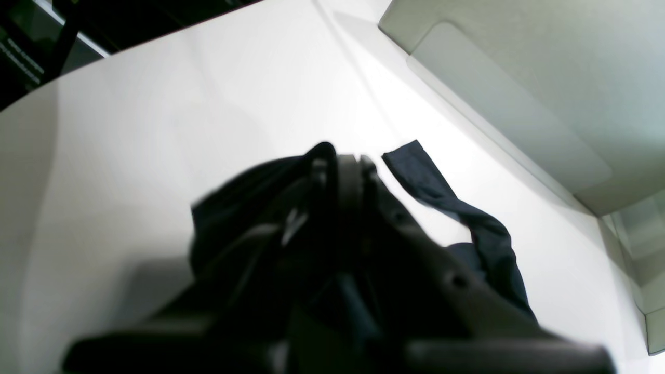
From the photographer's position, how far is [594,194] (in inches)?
27.72

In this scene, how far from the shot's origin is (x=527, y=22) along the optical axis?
54.4 centimetres

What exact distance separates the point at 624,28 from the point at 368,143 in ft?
1.705

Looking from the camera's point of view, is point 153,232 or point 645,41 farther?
point 645,41

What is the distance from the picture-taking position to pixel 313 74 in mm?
457

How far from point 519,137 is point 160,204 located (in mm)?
762

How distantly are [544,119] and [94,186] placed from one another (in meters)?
0.806

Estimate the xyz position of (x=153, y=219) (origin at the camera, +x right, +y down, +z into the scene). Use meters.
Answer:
(-0.157, 0.025, 0.239)

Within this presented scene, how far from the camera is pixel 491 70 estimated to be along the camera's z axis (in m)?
0.622

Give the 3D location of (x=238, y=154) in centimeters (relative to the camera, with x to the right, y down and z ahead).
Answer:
(-11.0, -4.0, 31.2)

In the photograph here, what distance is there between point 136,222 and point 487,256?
428mm

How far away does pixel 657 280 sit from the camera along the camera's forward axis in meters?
0.650

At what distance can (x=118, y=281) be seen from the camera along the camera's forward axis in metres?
0.207

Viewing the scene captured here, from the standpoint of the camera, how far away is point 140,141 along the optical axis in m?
0.267

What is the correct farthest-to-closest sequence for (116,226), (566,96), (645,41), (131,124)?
(566,96) > (645,41) > (131,124) > (116,226)

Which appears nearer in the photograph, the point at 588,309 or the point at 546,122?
the point at 588,309

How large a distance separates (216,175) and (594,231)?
859 mm

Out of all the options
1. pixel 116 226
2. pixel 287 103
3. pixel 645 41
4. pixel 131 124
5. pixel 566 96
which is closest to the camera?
pixel 116 226

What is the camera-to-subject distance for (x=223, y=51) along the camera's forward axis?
386 millimetres

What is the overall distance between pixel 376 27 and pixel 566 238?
24.97 inches

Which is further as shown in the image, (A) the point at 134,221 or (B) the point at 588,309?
(B) the point at 588,309

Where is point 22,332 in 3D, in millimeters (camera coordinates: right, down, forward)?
(-197, 89, 171)

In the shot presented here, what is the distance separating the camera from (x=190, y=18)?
713 millimetres
